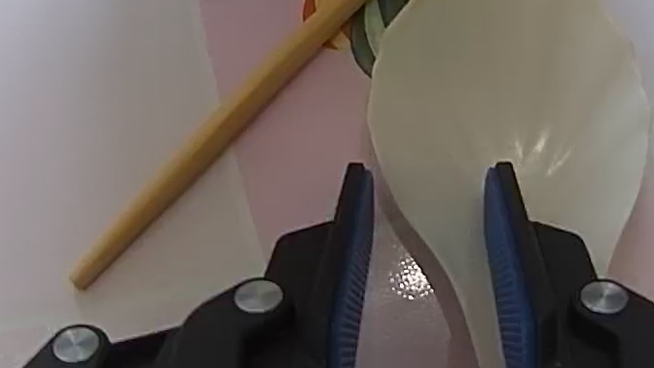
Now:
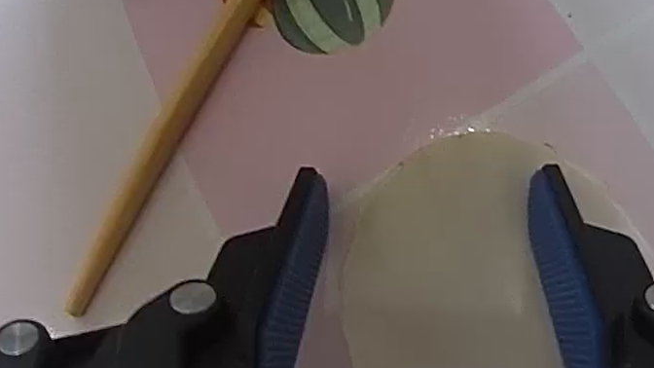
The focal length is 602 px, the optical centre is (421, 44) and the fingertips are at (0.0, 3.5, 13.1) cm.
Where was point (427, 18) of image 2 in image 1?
[495, 73]
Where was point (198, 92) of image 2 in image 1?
[262, 96]
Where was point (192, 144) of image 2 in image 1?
[245, 144]
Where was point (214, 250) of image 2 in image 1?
[267, 247]
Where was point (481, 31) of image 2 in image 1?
[542, 93]
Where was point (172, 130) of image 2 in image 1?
[228, 128]
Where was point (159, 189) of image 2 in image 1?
[200, 181]
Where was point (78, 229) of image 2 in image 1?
[103, 200]
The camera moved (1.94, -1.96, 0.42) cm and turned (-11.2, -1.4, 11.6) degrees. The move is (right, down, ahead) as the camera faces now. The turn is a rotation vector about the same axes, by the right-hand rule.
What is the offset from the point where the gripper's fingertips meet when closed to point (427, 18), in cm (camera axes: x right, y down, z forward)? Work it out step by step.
In image 1: (495, 73)
Lens distortion: small
With the camera's turn undone = (495, 73) rotated by (11.2, 1.4, -11.6) degrees = (503, -62)
Parallax in y = -62 - 18 = -80 px
Pixels from centre = -62 - 44 = -106 px
Depth = (focal length * move down - pixels from centre * move ahead) / parallax = (602 * (-1.96) - (-106) * 0.42) / (-80) = (-1179.92 - (-44.52)) / (-80) = -1135.4 / (-80) = 14.2 cm
Right of the camera = (x - centre x) * depth / focal length = (427 - 421) * 14.2 / 602 = 0.1 cm
Down from the camera = (y - centre y) * depth / focal length = (18 - 44) * 14.2 / 602 = -0.6 cm
From the fingertips = (right, down, depth) - fingertips = (0.1, -0.6, 14.2) - (0.0, 3.5, 13.1) = (0.1, -4.1, 1.1) cm
Would the fingertips close on that exact spot? no
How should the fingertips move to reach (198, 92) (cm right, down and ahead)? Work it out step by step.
In image 1: (262, 96)
Lens distortion: small
With the camera's turn undone = (262, 96) rotated by (11.2, 1.4, -11.6) degrees = (280, 8)
Parallax in y = 8 - 92 = -84 px
Pixels from centre = 8 - 44 = -36 px
Depth = (focal length * move down - pixels from centre * move ahead) / parallax = (602 * (-1.96) - (-36) * 0.42) / (-84) = (-1179.92 - (-15.12)) / (-84) = -1164.8 / (-84) = 13.9 cm
Right of the camera: about -5.4 cm
Down from the camera: about 1.2 cm
From the fingertips = (right, down, depth) - fingertips = (-5.4, 1.2, 13.9) - (0.0, 3.5, 13.1) = (-5.4, -2.3, 0.8) cm
Would the fingertips close on that exact spot? no
